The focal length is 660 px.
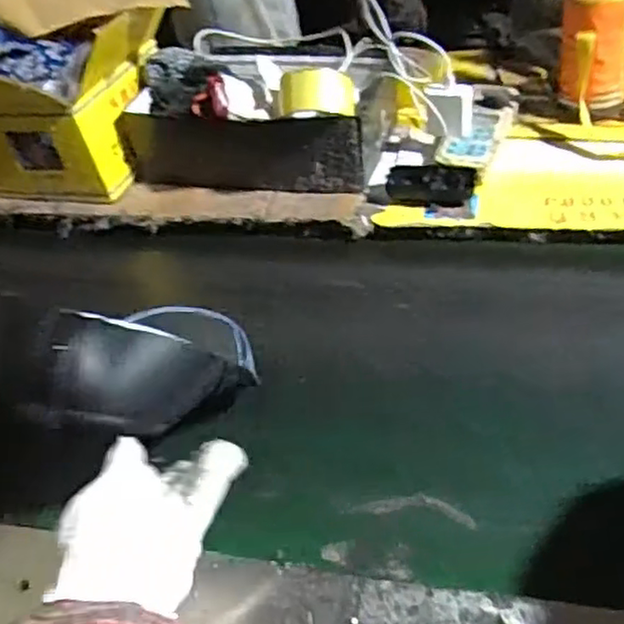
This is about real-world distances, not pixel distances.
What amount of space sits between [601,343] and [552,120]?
1.360ft

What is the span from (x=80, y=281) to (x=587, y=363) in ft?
2.128

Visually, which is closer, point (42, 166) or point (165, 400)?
point (165, 400)

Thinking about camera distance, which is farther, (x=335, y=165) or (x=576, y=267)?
(x=335, y=165)

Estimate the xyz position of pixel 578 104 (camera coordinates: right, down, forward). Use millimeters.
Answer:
(345, -267, 856)

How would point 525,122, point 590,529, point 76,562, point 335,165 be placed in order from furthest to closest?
point 525,122
point 335,165
point 590,529
point 76,562

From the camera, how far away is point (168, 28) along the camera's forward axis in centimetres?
159.6

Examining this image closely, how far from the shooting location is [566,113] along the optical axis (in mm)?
916

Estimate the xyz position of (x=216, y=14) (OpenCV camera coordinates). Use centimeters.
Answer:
(-20.8, -65.7, 156.4)

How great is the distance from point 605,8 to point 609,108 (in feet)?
0.449

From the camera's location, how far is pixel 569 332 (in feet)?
2.121

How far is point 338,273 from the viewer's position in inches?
30.10

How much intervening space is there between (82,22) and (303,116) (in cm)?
26.6

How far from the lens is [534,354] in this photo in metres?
0.640

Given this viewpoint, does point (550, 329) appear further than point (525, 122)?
No

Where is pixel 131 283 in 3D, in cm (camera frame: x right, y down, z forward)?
(-23.8, -3.5, 91.2)

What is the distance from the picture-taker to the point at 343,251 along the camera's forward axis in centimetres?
81.9

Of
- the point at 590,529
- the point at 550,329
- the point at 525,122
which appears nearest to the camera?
the point at 590,529

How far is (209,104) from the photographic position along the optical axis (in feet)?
2.736

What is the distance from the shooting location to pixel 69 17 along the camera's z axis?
0.809 metres

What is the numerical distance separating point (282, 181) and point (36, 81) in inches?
11.66

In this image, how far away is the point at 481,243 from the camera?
2.570ft

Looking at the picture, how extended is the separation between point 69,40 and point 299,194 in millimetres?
310
